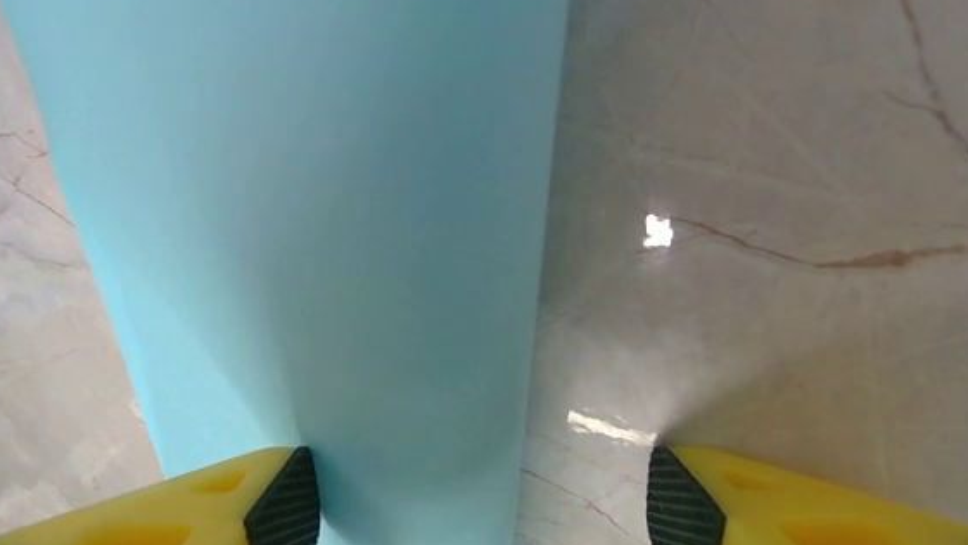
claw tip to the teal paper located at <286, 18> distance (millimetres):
65
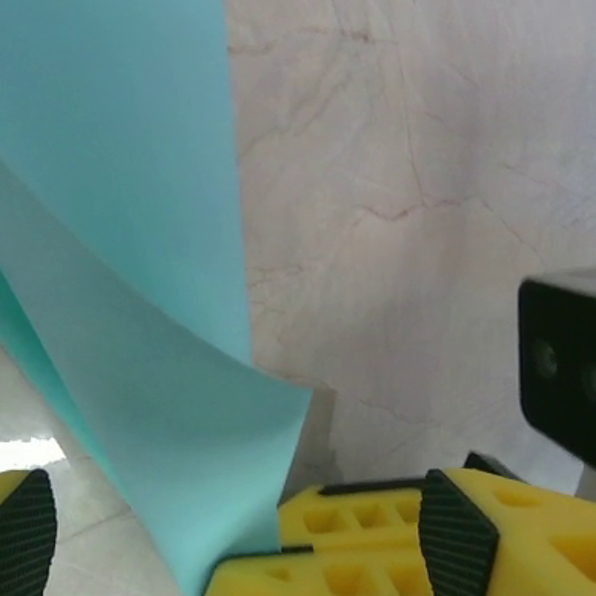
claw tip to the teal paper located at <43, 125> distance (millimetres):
71
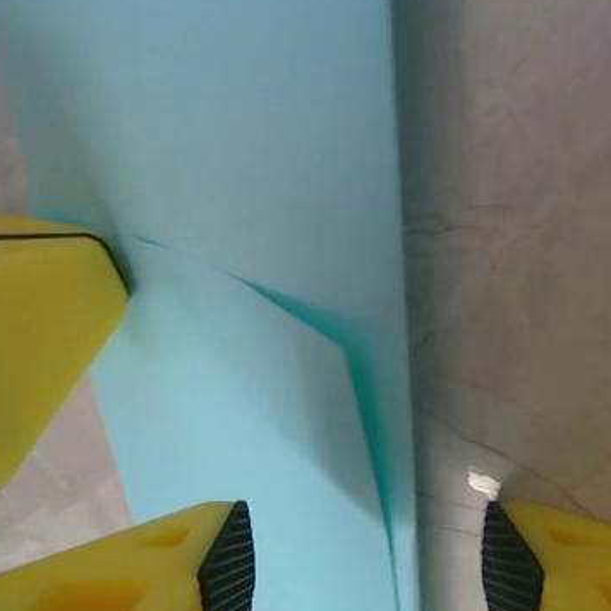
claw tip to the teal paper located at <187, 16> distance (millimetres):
74
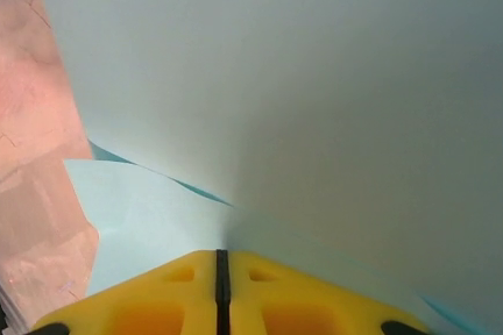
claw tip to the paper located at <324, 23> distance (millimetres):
58
